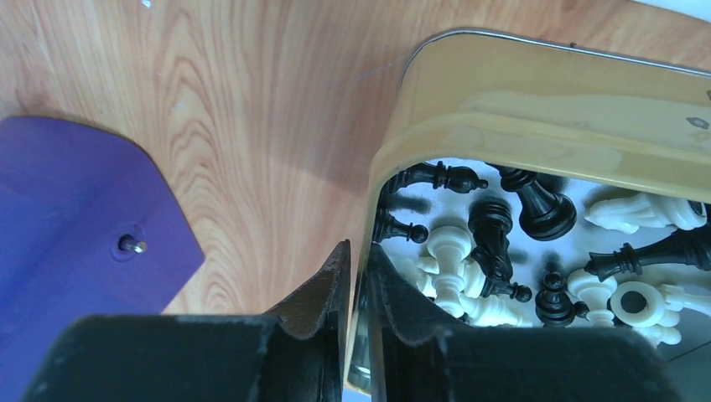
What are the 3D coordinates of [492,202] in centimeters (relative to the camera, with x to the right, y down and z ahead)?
(5.3, -0.1, 14.8)

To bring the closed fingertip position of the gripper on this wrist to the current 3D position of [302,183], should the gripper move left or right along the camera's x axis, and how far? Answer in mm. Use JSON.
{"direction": "left", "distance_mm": 27}

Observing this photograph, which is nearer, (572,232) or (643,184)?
(643,184)

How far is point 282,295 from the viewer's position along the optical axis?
26.6cm

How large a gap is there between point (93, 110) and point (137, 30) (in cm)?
5.9

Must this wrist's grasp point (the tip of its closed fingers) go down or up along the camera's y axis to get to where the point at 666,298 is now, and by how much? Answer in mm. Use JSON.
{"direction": "down", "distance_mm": 21}

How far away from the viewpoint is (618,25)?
0.322ft

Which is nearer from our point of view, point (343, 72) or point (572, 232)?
point (343, 72)

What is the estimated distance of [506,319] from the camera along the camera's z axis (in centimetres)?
17.0

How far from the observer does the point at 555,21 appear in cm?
10.1

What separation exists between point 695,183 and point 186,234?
23.1 cm

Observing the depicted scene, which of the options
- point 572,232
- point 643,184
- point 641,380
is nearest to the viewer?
point 641,380

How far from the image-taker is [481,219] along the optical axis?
14.9cm

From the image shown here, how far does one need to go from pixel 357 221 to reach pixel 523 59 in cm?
10.7

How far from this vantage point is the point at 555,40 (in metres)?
0.104

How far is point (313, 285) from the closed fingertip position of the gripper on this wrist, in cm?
5.5

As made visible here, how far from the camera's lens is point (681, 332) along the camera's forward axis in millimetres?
163

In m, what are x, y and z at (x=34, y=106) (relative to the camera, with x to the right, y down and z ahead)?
(-0.159, -0.048, 0.174)

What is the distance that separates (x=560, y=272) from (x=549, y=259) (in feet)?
0.035

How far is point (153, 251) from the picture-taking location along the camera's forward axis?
197 millimetres

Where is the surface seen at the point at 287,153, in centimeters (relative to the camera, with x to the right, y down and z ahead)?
(-3.3, -2.3, 16.1)

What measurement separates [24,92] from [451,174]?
0.199 meters

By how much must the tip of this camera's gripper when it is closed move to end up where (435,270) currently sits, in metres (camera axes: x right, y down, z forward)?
(0.035, 0.013, 0.016)

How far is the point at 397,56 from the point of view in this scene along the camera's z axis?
0.388 ft

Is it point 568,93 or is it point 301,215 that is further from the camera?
point 301,215

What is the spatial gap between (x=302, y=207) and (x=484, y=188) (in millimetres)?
90

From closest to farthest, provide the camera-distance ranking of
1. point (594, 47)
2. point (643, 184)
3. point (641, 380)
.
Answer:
point (641, 380) < point (643, 184) < point (594, 47)
